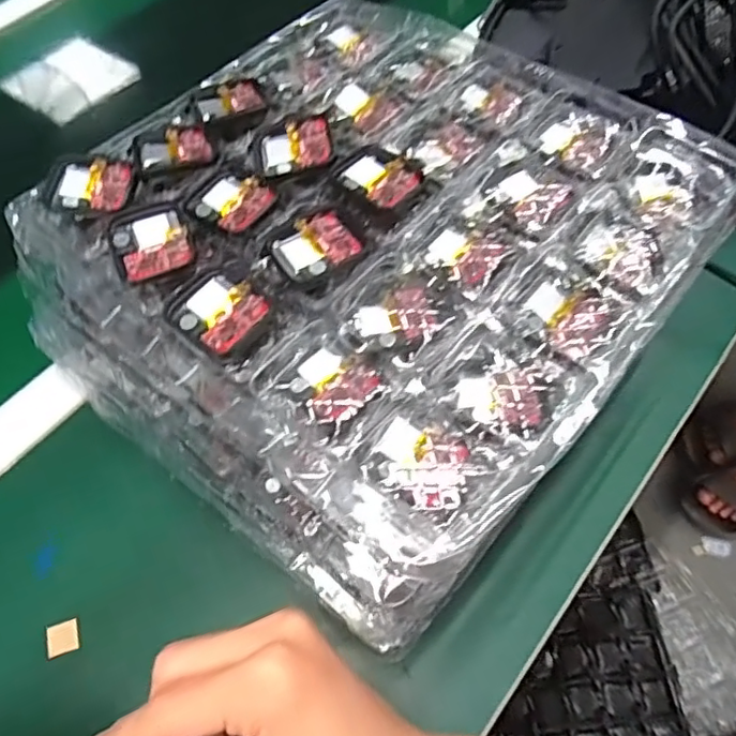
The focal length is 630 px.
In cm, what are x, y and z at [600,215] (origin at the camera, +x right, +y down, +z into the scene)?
(11.6, -7.6, 31.8)

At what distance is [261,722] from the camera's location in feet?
0.749

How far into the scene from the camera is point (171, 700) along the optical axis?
0.788ft

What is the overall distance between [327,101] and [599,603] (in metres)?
0.853

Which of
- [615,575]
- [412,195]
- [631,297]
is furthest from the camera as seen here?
[615,575]

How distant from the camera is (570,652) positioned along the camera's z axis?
92.1cm

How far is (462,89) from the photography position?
1.224 feet

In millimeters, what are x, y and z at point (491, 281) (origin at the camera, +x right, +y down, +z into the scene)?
(57, -40, 293)

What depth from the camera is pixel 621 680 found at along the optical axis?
894 mm

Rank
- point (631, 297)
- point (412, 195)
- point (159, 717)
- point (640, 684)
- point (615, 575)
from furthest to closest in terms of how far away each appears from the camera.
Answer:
point (615, 575) → point (640, 684) → point (412, 195) → point (631, 297) → point (159, 717)

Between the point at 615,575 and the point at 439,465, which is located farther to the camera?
the point at 615,575

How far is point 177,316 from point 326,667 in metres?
0.157

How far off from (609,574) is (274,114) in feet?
2.903

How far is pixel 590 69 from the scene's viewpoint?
1.531 feet

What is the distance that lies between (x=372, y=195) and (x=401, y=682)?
0.794ft

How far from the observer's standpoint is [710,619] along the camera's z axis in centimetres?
96.0

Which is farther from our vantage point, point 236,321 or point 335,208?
point 335,208

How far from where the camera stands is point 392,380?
266 mm

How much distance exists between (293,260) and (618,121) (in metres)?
0.199

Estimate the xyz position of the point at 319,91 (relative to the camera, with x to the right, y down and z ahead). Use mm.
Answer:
(-28, -162, 369)

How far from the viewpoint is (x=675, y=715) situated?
862 mm

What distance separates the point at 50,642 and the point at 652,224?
0.370 metres

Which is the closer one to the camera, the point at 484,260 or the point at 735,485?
the point at 484,260
